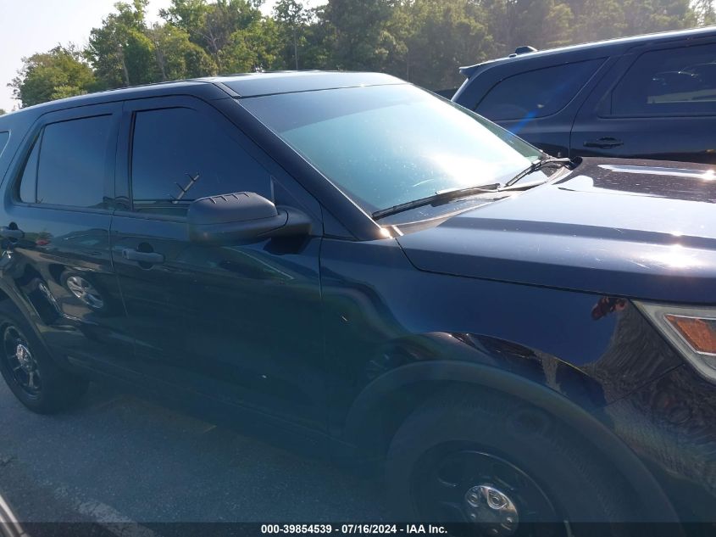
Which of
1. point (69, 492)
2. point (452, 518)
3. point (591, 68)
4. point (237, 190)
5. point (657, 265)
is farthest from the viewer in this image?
point (591, 68)

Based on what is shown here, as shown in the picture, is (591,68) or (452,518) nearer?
(452,518)

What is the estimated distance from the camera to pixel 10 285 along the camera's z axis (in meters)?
3.54

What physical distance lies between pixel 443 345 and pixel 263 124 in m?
1.18

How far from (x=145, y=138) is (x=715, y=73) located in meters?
3.58

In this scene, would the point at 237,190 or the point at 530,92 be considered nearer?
the point at 237,190

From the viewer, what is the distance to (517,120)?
4.66 m

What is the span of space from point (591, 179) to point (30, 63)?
67.4 metres

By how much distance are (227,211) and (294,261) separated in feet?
1.01

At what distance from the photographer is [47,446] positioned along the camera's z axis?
349 cm

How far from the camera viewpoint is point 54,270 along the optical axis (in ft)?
10.6

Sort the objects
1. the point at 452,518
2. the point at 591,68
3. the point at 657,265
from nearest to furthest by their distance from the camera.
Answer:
the point at 657,265 → the point at 452,518 → the point at 591,68

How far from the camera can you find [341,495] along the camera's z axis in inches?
109

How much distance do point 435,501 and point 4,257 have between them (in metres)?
2.89

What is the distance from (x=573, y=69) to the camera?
4.41 meters

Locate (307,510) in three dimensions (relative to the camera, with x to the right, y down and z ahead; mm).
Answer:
(-226, 1072, 2695)

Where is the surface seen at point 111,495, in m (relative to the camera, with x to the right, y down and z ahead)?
(-1.20, 1.11, 2.96)

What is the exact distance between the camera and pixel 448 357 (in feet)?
6.04

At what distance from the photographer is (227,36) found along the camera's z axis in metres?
47.5

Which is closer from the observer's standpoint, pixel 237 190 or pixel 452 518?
pixel 452 518

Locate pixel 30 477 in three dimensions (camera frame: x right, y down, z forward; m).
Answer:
(-1.73, 1.10, 3.21)

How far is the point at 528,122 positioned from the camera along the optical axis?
15.0 feet

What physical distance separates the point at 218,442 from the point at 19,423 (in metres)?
1.43
